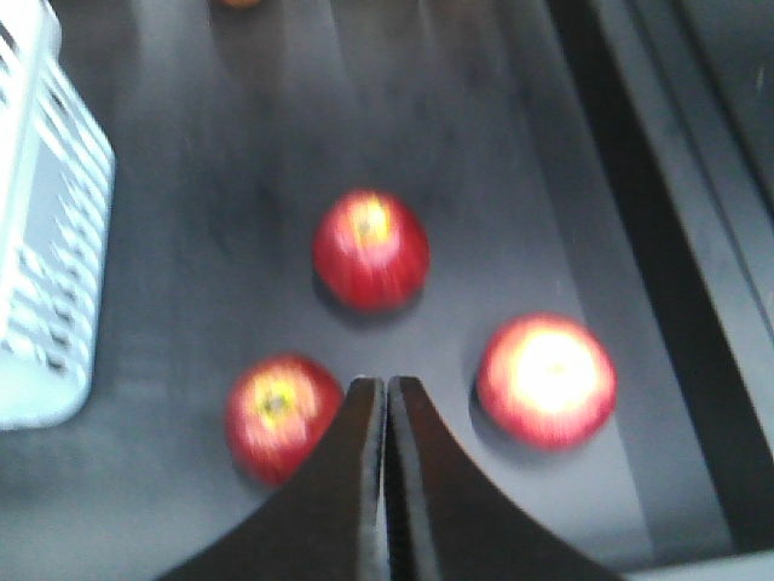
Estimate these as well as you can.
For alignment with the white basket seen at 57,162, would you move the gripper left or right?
Left

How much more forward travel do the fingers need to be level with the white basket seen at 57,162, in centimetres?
25.4cm

